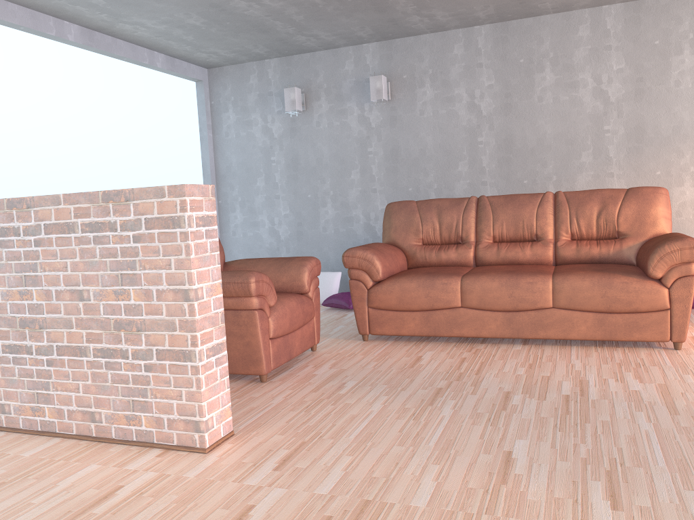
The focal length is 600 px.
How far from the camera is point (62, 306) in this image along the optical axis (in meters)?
2.56

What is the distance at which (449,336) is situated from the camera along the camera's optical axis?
3.93 metres

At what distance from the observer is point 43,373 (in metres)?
2.64

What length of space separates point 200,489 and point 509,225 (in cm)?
307

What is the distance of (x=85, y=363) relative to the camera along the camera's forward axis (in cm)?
254

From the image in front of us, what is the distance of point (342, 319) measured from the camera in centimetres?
504

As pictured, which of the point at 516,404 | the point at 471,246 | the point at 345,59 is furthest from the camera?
the point at 345,59

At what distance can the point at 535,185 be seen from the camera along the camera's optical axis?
530 centimetres

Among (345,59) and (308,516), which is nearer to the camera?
(308,516)

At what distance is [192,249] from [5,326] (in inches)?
41.9

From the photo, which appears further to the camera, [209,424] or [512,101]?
[512,101]

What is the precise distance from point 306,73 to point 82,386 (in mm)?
4211

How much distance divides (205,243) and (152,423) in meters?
0.77

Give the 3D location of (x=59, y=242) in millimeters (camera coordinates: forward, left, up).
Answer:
(2527, 1210, 73)

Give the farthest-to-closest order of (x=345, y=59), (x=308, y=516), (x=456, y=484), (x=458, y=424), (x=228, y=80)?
(x=228, y=80)
(x=345, y=59)
(x=458, y=424)
(x=456, y=484)
(x=308, y=516)

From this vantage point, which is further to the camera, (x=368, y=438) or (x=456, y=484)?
(x=368, y=438)

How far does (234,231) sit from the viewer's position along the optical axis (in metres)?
6.43

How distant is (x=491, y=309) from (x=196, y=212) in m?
2.16

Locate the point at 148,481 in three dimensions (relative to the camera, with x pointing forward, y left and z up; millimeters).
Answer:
(2148, 708, -791)

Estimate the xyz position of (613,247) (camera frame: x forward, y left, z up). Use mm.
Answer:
(4090, -1810, 85)

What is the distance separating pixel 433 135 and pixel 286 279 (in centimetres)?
247

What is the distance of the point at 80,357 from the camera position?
255 centimetres

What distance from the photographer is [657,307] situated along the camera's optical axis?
346 centimetres
